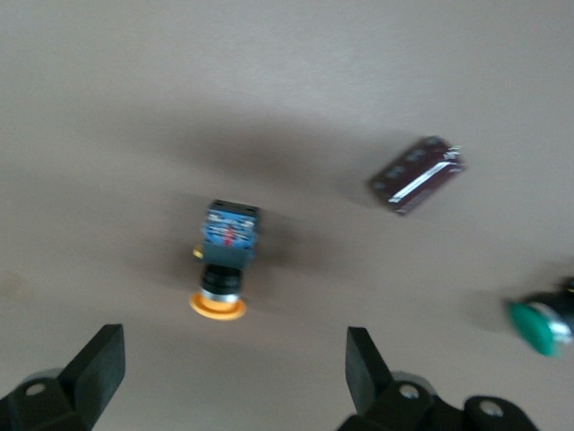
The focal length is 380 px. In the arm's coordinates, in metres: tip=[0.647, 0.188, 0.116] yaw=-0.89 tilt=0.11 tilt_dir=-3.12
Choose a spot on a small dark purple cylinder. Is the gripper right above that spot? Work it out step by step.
Small dark purple cylinder: pixel (416, 174)
Going straight down, the gripper lands at: (258, 244)
Gap right in the image ≈ 0.102 m
Gap up in the image ≈ 0.056 m
Image right, in the arm's axes = (cos(yaw), sin(yaw)) = (cos(-0.89), sin(-0.89)) = (0.629, -0.777)
Image up, in the arm's axes = (-sin(yaw), cos(yaw)) = (0.777, 0.629)
Move = gap right × image right + gap up × image up = 0.102 × (0.629, -0.777) + 0.056 × (0.777, 0.629) = (0.108, -0.044) m
New position = tip + move = (0.647, 0.188) + (0.108, -0.044) = (0.755, 0.144) m
Distance to move = √(0.108² + (-0.044)²) = 0.117 m
Lined up (within 0.02 m)? 0.117 ≥ 0.02, so no
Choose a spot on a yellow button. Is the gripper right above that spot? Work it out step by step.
Yellow button: pixel (226, 260)
Going straight down, the gripper lands at: (258, 244)
Gap right in the image ≈ -0.020 m
Gap up in the image ≈ -0.001 m
Image right, in the arm's axes = (cos(yaw), sin(yaw)) = (cos(-0.89), sin(-0.89)) = (0.629, -0.777)
Image up, in the arm's axes = (-sin(yaw), cos(yaw)) = (0.777, 0.629)
Move = gap right × image right + gap up × image up = -0.020 × (0.629, -0.777) + (-0.001) × (0.777, 0.629) = (-0.013, 0.015) m
New position = tip + move = (0.647, 0.188) + (-0.013, 0.015) = (0.634, 0.203) m
Distance to move = √((-0.013)² + 0.015²) = 0.01985 m
Lined up (within 0.02 m)? 0.01985 < 0.02, so yes
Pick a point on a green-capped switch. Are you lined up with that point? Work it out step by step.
Green-capped switch: pixel (539, 321)
Going straight down, the gripper lands at: (258, 244)
Gap right in the image ≈ 0.195 m
Gap up in the image ≈ -0.046 m
Image right, in the arm's axes = (cos(yaw), sin(yaw)) = (cos(-0.89), sin(-0.89)) = (0.629, -0.777)
Image up, in the arm's axes = (-sin(yaw), cos(yaw)) = (0.777, 0.629)
Move = gap right × image right + gap up × image up = 0.195 × (0.629, -0.777) + (-0.046) × (0.777, 0.629) = (0.087, -0.180) m
New position = tip + move = (0.647, 0.188) + (0.087, -0.180) = (0.734, 0.008) m
Distance to move = √(0.087² + (-0.180)²) = 0.200 m
Lined up (within 0.02 m)? 0.200 ≥ 0.02, so no
